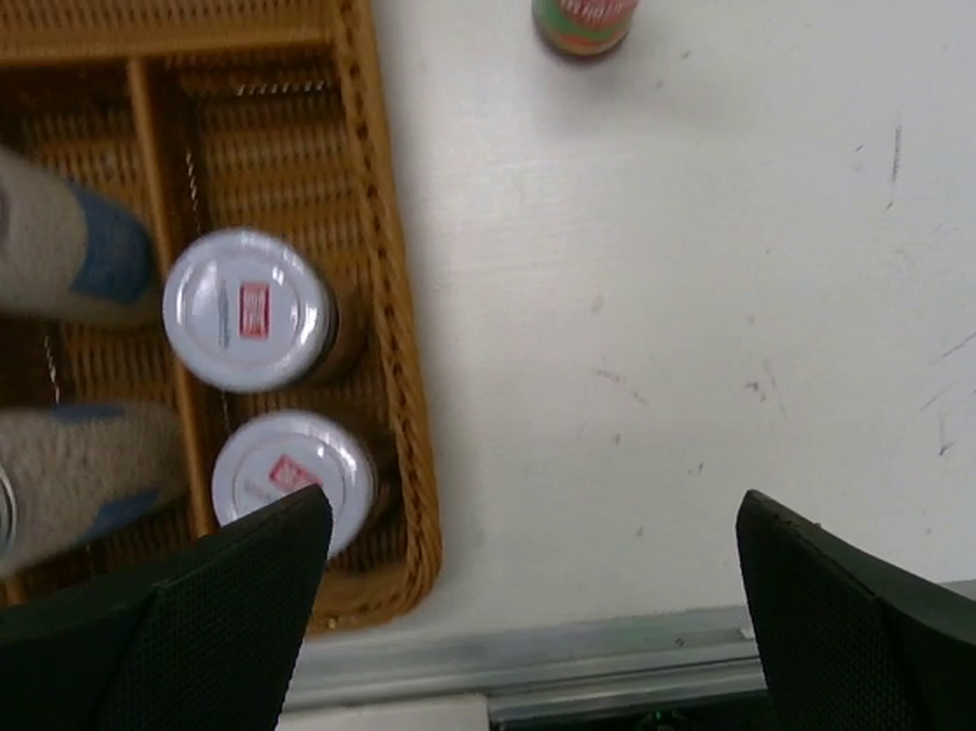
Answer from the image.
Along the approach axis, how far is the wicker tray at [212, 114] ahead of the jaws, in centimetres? 26.2 centimetres or so.
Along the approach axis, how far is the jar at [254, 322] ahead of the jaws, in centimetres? 11.8 centimetres or so.
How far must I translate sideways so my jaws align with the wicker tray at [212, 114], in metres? For the wicker tray at [212, 114]: 0.174 metres left.
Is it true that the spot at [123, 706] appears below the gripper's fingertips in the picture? Yes.
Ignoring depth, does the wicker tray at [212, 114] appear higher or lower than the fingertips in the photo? The wicker tray at [212, 114] is higher in the photo.
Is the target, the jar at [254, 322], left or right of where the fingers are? It's left for the jar at [254, 322].
